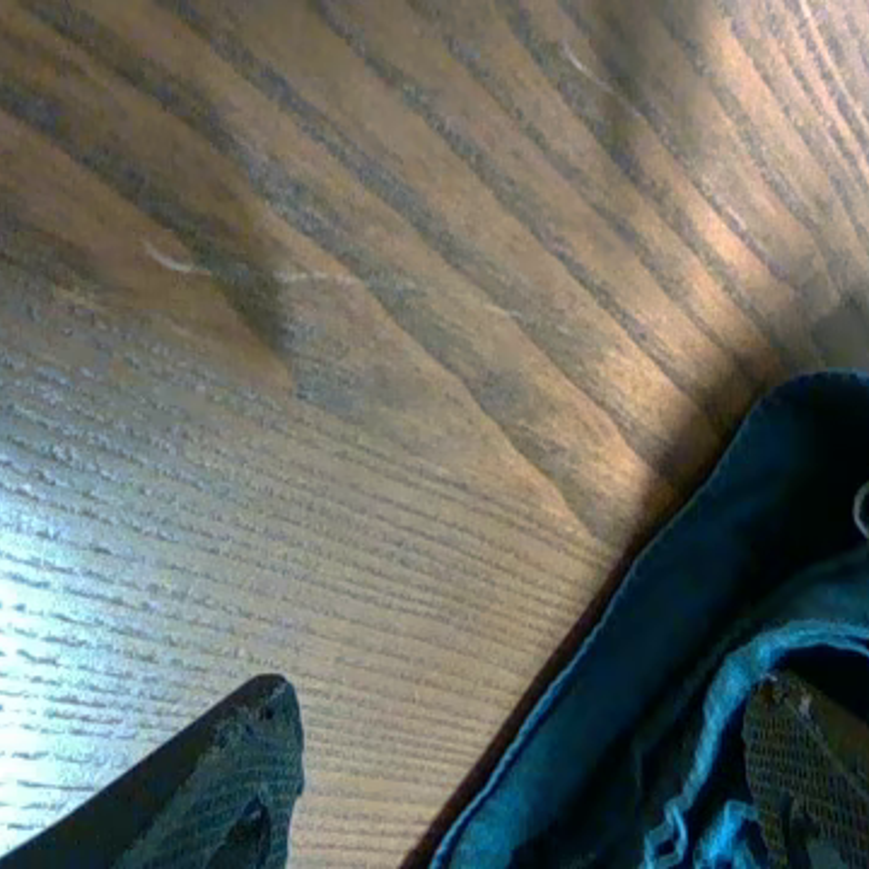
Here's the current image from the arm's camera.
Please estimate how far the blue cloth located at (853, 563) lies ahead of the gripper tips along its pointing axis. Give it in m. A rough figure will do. 0.08 m
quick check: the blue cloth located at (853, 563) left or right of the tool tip right
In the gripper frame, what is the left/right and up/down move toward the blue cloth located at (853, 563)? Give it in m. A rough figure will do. right 0.08 m and down 0.04 m
